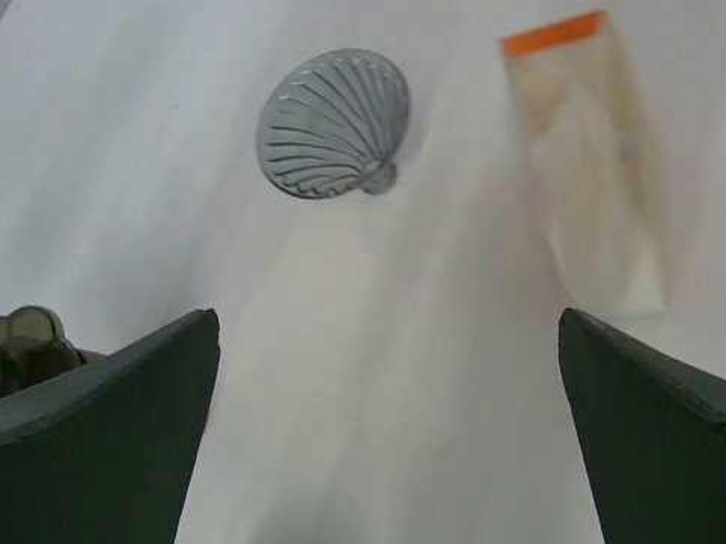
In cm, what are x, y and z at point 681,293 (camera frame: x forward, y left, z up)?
(34.4, -19.1, -1.3)

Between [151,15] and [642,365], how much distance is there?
649 mm

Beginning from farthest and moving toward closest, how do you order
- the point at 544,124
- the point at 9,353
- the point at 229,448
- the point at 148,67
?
1. the point at 148,67
2. the point at 229,448
3. the point at 9,353
4. the point at 544,124

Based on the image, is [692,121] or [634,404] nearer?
[634,404]

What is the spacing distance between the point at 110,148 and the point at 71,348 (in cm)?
29.2

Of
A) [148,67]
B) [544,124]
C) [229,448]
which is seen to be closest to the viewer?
[544,124]

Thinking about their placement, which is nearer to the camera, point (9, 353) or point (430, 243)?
point (9, 353)

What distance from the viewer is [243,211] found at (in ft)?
1.61

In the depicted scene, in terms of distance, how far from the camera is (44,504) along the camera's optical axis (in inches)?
3.10

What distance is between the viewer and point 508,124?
422 mm

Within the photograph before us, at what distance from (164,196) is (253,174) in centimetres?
9.1

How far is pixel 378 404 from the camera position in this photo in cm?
39.8

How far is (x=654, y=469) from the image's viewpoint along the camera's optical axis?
0.09 metres

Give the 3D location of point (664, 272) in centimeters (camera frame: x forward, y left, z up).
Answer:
(35.0, -18.5, 0.0)

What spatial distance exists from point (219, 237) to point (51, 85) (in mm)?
318

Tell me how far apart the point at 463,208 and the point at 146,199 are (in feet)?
0.96

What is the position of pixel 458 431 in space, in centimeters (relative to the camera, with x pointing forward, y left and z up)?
(37.2, -6.1, -10.1)

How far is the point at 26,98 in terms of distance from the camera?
0.66 meters

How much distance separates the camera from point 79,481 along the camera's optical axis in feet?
0.29

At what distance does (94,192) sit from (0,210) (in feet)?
0.41

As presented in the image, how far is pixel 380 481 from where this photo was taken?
0.38 meters

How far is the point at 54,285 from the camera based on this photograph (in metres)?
0.55

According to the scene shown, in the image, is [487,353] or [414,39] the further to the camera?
[414,39]
